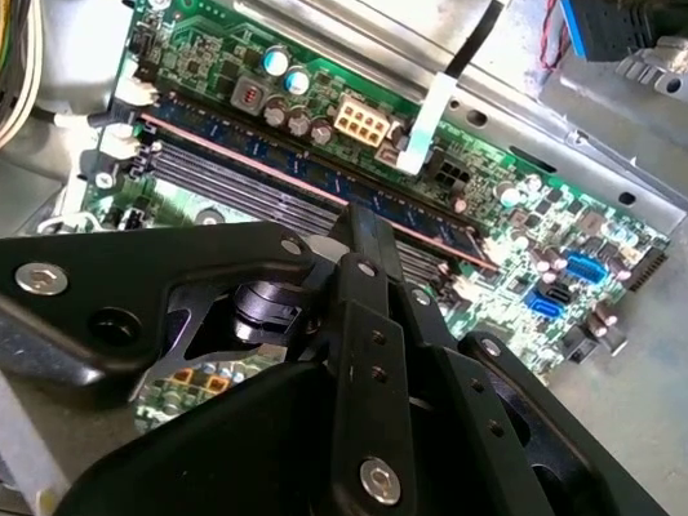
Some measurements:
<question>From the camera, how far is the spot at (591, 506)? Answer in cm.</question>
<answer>8.6</answer>
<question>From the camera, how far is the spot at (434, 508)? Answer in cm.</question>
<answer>7.1</answer>
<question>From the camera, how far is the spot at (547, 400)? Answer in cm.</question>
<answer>10.6</answer>
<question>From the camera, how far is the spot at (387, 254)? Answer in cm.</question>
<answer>13.8</answer>
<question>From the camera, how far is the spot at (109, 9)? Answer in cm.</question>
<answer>17.8</answer>
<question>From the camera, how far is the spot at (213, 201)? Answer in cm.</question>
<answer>20.9</answer>
